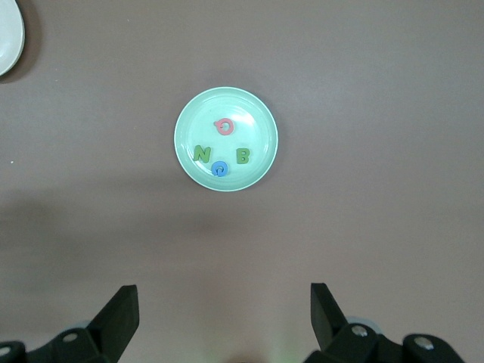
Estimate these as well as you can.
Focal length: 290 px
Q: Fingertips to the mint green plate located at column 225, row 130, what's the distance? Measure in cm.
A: 44.3 centimetres from the fingertips.
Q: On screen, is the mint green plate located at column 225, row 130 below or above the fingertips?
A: In the picture, the mint green plate located at column 225, row 130 is above the fingertips.
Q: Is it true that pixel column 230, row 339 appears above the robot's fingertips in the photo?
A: No.
